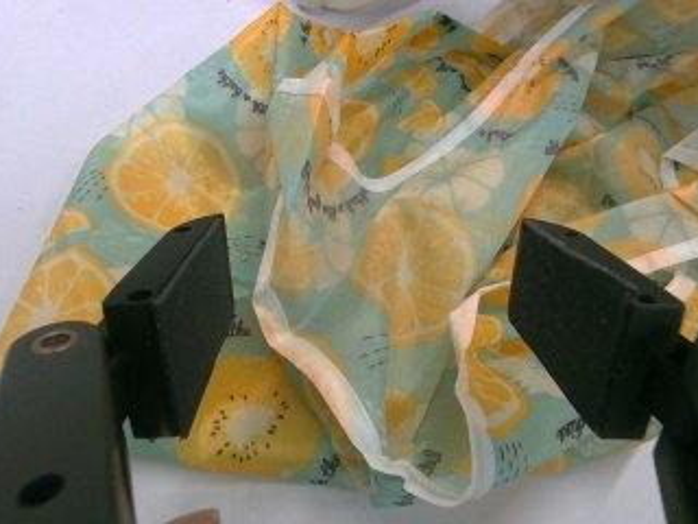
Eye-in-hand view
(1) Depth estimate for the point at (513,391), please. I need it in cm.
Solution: Somewhere near 16.6 centimetres.
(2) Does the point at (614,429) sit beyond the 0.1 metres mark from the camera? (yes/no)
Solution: no
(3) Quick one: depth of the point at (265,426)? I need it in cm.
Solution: It's 15.3 centimetres away.
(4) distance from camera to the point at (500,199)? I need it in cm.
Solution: About 17.6 centimetres from the camera.
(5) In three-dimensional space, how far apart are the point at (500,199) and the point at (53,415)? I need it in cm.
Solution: The distance is about 15.6 centimetres.
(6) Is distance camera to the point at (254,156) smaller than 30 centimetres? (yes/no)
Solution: yes
